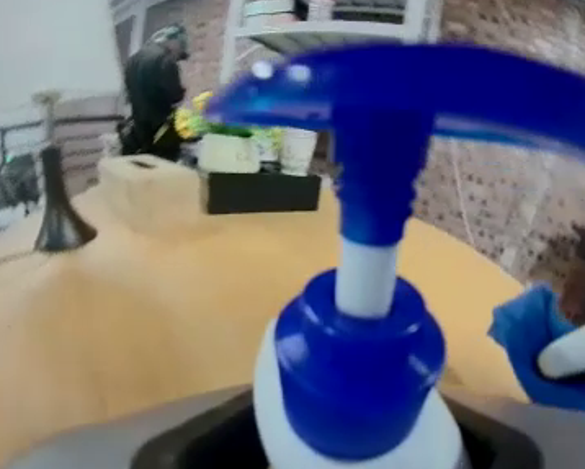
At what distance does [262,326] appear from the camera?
22.0 cm

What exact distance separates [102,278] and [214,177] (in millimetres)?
253

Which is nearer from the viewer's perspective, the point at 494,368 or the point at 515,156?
the point at 494,368

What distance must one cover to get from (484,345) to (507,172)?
1.485 meters

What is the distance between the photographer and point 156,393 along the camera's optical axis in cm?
14.2

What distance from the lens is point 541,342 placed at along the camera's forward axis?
0.372 feet

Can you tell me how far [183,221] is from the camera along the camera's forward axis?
0.412 metres

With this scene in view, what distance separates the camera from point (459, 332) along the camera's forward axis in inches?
9.41

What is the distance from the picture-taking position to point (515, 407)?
49mm

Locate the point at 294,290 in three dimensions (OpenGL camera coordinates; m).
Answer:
(0.002, -0.064, -0.281)

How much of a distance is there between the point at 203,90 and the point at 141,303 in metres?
2.484

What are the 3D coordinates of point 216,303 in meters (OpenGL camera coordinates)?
(-0.078, -0.068, -0.241)

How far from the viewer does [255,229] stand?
1.410 ft

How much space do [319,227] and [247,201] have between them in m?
0.150

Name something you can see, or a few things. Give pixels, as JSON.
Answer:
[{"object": "tilted soap dispenser", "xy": [360, 410]}]

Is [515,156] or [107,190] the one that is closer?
[107,190]

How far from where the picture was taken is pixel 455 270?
39.8cm

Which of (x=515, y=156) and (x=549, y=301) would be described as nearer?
(x=549, y=301)
